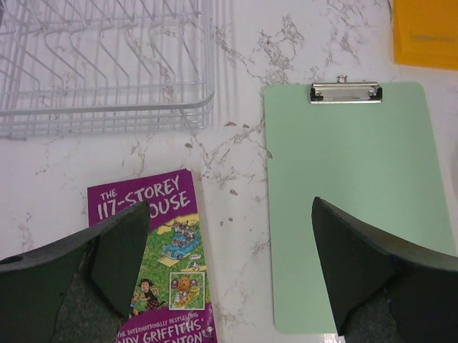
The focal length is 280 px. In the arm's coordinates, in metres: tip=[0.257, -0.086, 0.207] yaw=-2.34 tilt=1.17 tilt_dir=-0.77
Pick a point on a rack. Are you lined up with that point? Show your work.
Rack: pixel (89, 66)
Going straight down, the gripper lands at: (234, 235)
Gap right in the picture ≈ -0.206 m
Gap up in the picture ≈ 0.237 m
Picture right, in the arm's axes = (cos(yaw), sin(yaw)) = (cos(-2.34), sin(-2.34)) = (-0.696, -0.718)
Picture up, in the arm's axes = (-sin(yaw), cos(yaw)) = (0.718, -0.696)
Move = gap right * picture right + gap up * picture up = -0.206 * (-0.696, -0.718) + 0.237 * (0.718, -0.696) = (0.314, -0.017) m
Target = tip + move = (0.257, -0.086) + (0.314, -0.017) = (0.571, -0.103) m
Distance to move = sqrt(0.314^2 + (-0.017)^2) = 0.314 m
Lined up (within 0.02 m)? 0.314 >= 0.02, so no
